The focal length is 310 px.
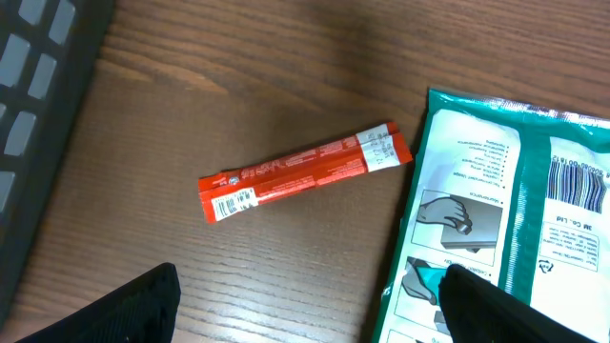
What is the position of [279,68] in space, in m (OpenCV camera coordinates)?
(-0.022, -0.082, 0.244)

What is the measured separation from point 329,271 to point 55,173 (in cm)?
21.9

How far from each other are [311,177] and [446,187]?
9.4 cm

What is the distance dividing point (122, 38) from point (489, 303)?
290mm

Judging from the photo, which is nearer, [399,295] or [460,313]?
[460,313]

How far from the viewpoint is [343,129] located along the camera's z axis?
24.1cm

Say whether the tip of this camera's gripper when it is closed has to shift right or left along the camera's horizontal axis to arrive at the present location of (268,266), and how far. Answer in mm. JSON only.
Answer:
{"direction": "left", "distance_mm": 28}

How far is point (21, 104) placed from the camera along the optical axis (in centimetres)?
17.4

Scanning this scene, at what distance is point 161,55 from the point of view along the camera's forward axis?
243mm

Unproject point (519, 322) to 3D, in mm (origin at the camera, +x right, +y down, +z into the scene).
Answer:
(43, 30, 62)

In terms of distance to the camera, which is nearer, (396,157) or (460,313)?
(460,313)

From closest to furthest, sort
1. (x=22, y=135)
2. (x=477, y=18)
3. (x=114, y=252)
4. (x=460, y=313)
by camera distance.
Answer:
(x=460, y=313), (x=22, y=135), (x=114, y=252), (x=477, y=18)

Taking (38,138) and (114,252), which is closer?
(38,138)

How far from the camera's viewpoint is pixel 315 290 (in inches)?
8.99

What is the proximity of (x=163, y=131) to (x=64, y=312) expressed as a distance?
14.9 cm

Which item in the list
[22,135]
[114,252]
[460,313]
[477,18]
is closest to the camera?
[460,313]

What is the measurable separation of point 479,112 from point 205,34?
220 mm

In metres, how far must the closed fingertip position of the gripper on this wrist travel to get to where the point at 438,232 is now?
0.138

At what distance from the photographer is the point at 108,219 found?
9.04 inches

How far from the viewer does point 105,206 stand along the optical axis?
0.756 ft

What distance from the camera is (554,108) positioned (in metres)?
0.247

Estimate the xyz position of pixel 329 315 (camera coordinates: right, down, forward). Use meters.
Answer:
(0.016, 0.106, 0.227)

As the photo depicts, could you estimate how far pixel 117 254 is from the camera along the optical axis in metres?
0.227

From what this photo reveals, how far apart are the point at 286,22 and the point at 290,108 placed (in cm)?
7.1

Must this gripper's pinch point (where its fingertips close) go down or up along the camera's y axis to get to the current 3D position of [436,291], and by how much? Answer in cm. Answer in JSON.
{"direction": "down", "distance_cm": 4.1}

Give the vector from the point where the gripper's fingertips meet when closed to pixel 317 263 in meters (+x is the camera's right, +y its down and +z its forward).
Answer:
(0.009, 0.034, 0.135)

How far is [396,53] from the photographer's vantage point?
24.8cm
